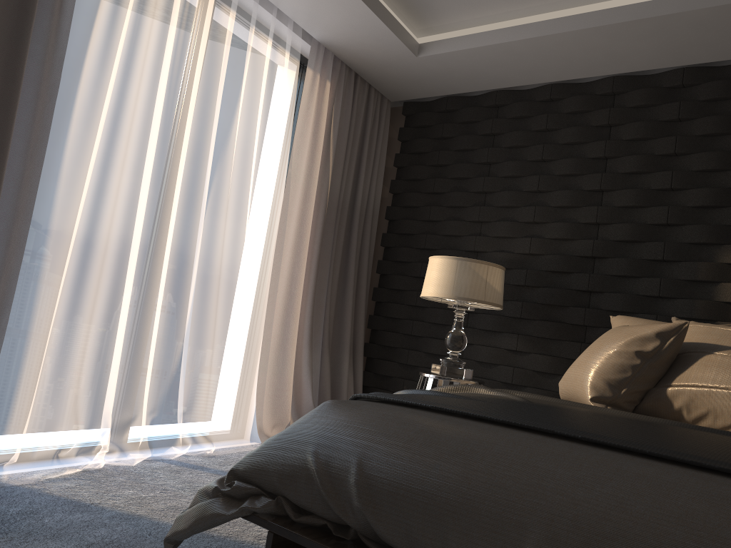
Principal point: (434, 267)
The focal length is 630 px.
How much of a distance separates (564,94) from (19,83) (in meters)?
2.87

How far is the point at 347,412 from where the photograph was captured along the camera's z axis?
178 cm

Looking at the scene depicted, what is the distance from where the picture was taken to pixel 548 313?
3.73m

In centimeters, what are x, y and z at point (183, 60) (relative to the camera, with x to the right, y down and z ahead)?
(-121, -100, 302)

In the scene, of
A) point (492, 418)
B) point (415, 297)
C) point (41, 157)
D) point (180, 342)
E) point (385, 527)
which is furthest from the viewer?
point (415, 297)

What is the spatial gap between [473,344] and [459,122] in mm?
1539

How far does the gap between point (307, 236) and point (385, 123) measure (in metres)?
1.27

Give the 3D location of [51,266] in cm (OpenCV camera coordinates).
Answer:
(-154, -1, 253)

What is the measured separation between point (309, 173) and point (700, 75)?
234 centimetres

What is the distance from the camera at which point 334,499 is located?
155cm

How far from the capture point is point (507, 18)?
3635 millimetres

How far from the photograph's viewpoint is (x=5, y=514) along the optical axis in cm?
210

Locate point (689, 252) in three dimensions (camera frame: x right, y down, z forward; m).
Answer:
(1.35, -0.08, 3.33)

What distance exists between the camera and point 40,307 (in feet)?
8.22

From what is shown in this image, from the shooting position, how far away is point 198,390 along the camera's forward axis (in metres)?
3.31

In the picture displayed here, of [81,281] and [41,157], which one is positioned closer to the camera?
[41,157]

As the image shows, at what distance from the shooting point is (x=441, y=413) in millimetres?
1765

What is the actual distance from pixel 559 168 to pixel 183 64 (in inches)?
85.4

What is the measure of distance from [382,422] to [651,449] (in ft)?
2.23

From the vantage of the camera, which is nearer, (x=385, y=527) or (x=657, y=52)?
(x=385, y=527)

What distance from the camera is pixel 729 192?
3264mm

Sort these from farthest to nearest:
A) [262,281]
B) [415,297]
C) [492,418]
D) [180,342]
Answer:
1. [415,297]
2. [262,281]
3. [180,342]
4. [492,418]

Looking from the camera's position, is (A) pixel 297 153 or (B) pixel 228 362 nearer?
(B) pixel 228 362
